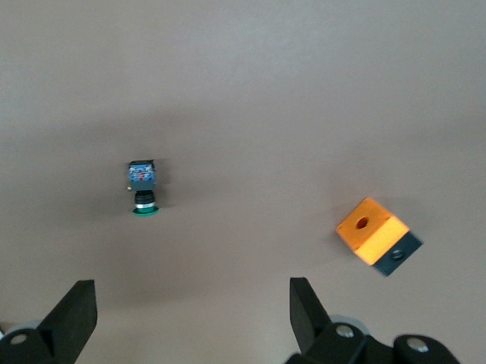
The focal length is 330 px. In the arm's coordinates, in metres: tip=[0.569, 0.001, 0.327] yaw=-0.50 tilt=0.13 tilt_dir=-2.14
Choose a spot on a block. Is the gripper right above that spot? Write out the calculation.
Block: at (373, 233)
Spot straight below the gripper: (207, 150)
Offset right in the picture ≈ 0.225 m
Offset up in the picture ≈ -0.105 m
Picture right, in the arm's axes = (cos(yaw), sin(yaw)) = (cos(-0.50), sin(-0.50)) = (0.878, -0.479)
Picture up, in the arm's axes = (-sin(yaw), cos(yaw)) = (0.479, 0.878)
Move = offset right * picture right + offset up * picture up = 0.225 * (0.878, -0.479) + (-0.105) * (0.479, 0.878) = (0.147, -0.200) m
Target = tip + move = (0.569, 0.001) + (0.147, -0.200) = (0.716, -0.199) m
Distance to move = sqrt(0.147^2 + (-0.200)^2) = 0.248 m
Lined up (within 0.02 m)? 0.248 >= 0.02, so no
